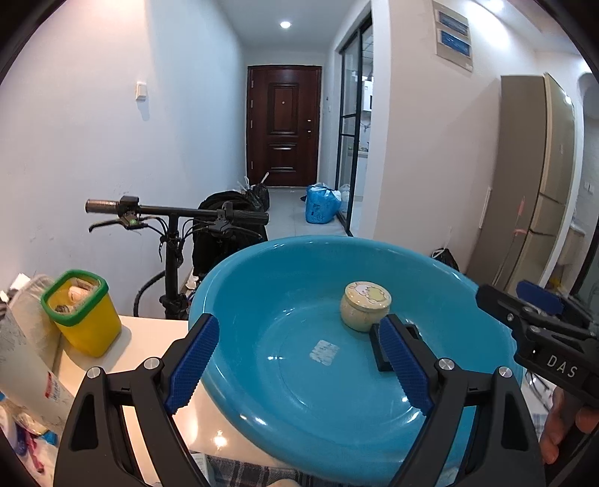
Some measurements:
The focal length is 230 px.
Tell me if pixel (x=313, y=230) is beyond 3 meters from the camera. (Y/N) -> N.
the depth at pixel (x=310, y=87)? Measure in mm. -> Looks like 2998 millimeters.
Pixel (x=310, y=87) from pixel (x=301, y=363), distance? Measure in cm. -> ~391.9 centimeters
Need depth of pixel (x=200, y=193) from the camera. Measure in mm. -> The depth is 1684 millimeters.
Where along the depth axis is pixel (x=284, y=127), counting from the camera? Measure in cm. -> Around 334.2 centimeters.
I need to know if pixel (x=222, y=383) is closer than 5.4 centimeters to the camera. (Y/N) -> N.
